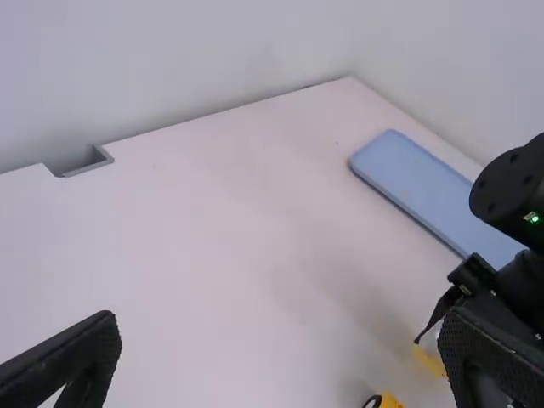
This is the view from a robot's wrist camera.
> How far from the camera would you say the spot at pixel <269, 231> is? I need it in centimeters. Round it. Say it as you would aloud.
forty-one centimetres
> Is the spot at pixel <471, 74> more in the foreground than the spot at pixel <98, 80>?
no
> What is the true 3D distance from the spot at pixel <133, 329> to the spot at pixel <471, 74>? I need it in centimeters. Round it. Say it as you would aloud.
eighty-eight centimetres
